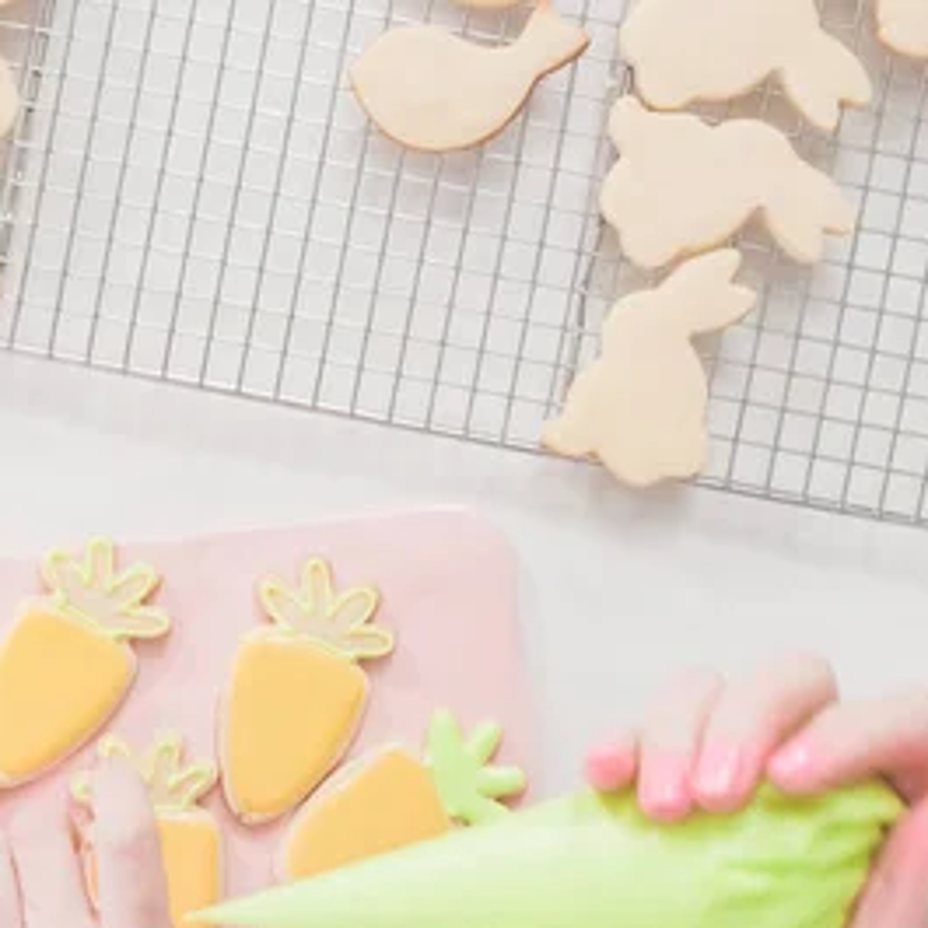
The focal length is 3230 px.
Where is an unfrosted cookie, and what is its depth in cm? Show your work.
Position in the image: (712, 187)
Edges: (611, 173), (856, 215)
Size in the image = √((856 − 611)² + (215 − 173)²) = 249 px
Actual size ≈ 8.4 cm
Distance from the camera = focal length × actual size / size in the image = 3230 × 8.4 / 249 = 109.0 cm
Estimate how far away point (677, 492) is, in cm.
112.7
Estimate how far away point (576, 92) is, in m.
1.121
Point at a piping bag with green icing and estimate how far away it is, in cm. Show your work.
Position in the image: (607, 891)
Edges: (194, 919), (866, 877)
Size in the image = √((866 − 194)² + (919 − 877)²) = 673 px
Actual size ≈ 17.8 cm
Distance from the camera = focal length × actual size / size in the image = 3230 × 17.8 / 673 = 85.4 cm
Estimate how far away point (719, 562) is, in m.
1.129
